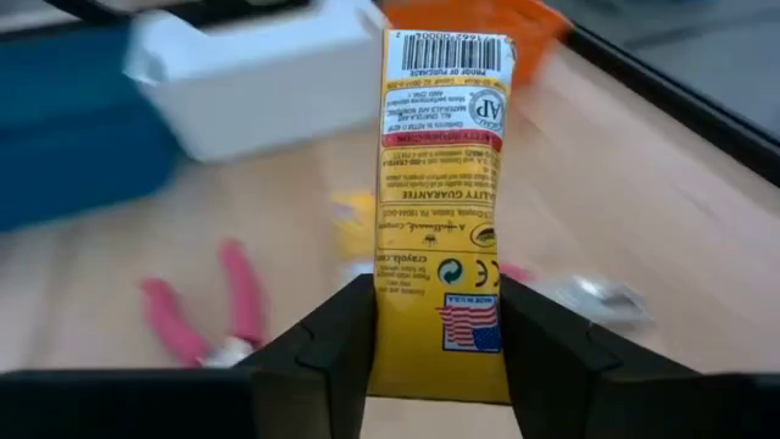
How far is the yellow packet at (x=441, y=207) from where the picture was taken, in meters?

0.091 m

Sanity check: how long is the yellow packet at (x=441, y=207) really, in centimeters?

8.7 cm

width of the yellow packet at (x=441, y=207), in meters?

0.028 m

